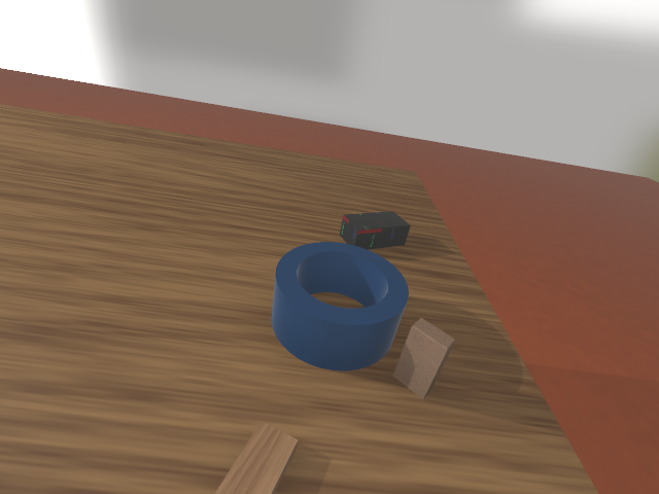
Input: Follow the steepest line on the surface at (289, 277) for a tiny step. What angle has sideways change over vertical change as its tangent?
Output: 90°
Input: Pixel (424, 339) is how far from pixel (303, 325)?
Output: 84 millimeters
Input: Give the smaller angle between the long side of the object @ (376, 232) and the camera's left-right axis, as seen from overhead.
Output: 25°
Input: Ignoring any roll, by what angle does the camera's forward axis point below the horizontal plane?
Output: 31°
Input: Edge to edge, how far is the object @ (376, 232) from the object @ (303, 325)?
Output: 68 millimeters
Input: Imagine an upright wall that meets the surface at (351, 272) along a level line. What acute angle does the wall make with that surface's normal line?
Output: 90°
